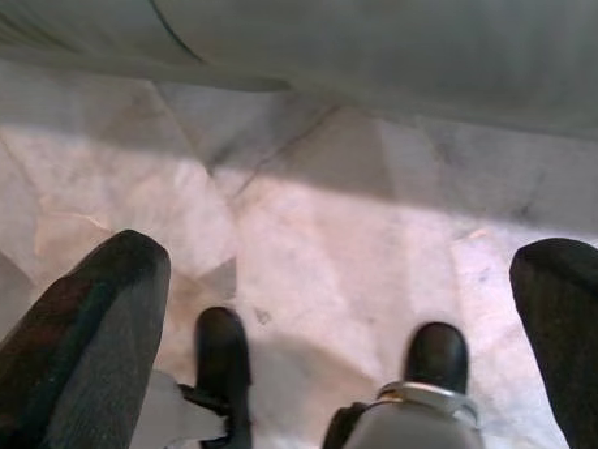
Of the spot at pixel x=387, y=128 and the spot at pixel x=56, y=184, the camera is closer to the spot at pixel x=387, y=128.
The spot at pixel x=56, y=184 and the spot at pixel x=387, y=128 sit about 0.495 m from each other.
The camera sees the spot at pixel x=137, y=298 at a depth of 0.083 m.
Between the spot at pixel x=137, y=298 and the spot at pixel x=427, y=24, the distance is 0.207 m.
